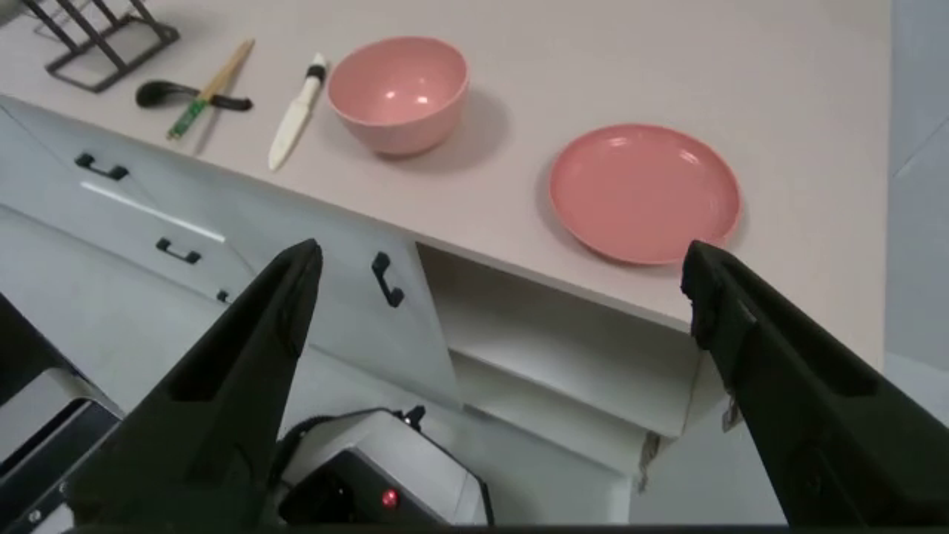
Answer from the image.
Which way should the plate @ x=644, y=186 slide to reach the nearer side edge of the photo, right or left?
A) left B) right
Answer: B)
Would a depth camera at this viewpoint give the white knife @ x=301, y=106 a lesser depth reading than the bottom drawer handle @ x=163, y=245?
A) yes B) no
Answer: A)
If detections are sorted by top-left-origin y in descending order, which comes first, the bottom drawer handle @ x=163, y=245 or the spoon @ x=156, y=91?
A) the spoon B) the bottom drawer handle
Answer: B)
